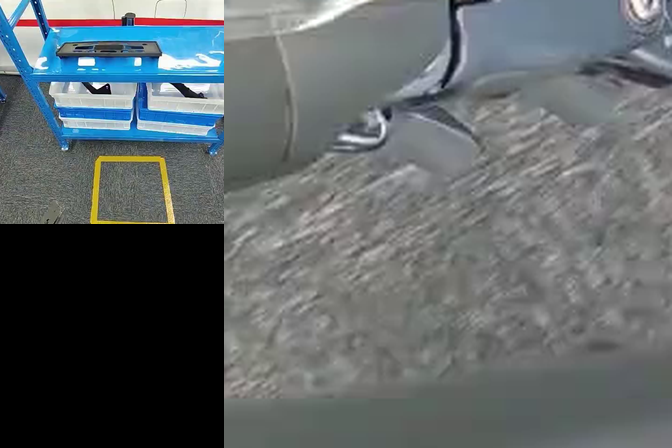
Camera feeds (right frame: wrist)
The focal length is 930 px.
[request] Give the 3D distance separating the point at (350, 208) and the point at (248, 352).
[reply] I'd say 0.115 metres.
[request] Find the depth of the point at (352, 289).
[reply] Around 0.598 metres.
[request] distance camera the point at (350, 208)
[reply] Somewhere near 0.598 metres.
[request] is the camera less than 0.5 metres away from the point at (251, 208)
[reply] no
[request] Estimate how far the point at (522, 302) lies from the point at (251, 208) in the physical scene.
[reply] ~0.183 metres
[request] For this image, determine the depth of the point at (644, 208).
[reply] It's 0.546 metres away.
